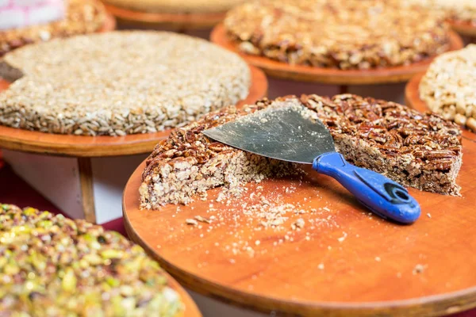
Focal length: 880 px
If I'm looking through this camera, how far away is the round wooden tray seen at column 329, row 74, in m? Roughly 1.272 m from the viewpoint.
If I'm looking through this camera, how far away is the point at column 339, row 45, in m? Roughly 1.291 m from the viewpoint.
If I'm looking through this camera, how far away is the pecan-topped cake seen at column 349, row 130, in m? Roughly 0.969 m from the viewpoint.
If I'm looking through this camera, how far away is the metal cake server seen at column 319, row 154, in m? Roughly 0.934 m from the viewpoint.
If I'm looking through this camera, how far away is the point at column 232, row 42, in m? Roughly 1.409 m from the viewpoint.
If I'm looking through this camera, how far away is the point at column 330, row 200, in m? Roughly 0.911 m from the viewpoint.
